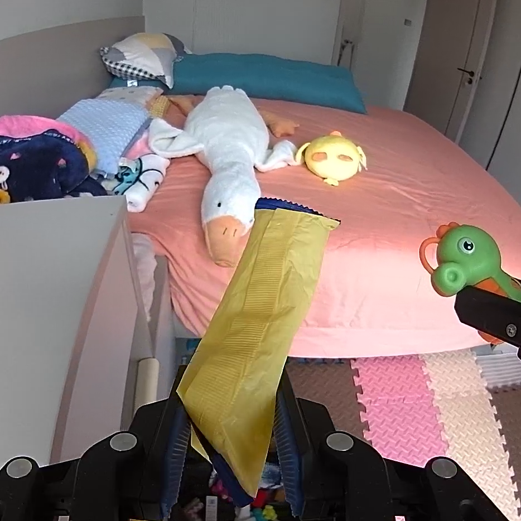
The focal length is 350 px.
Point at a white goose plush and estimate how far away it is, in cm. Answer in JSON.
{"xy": [226, 132], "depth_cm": 90.7}
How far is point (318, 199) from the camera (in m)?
0.920
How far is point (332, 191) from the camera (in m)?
0.964
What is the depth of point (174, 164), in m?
0.984
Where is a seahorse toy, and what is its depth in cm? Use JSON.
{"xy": [468, 255], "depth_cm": 13.7}
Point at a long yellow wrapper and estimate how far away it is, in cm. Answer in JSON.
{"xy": [232, 374], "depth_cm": 10.3}
